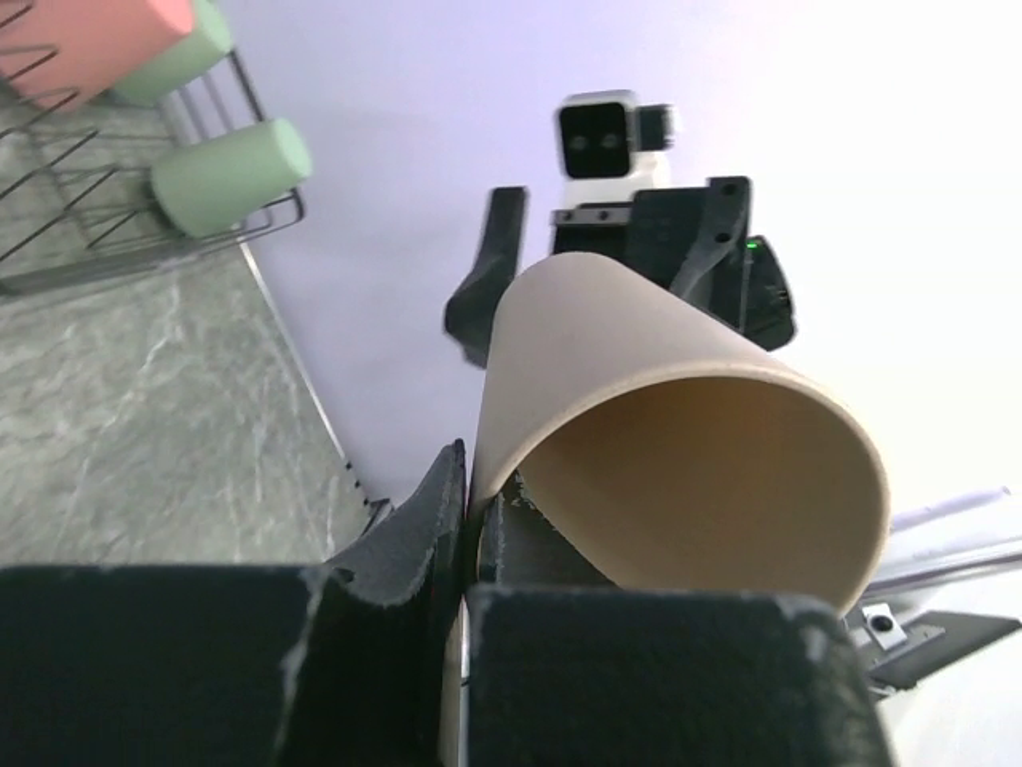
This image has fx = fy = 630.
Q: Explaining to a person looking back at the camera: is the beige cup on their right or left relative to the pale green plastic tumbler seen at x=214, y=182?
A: Left.
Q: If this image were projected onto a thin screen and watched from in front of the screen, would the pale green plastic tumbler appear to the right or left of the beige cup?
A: Left.
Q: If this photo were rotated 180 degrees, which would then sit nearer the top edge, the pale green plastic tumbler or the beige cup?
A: The beige cup.
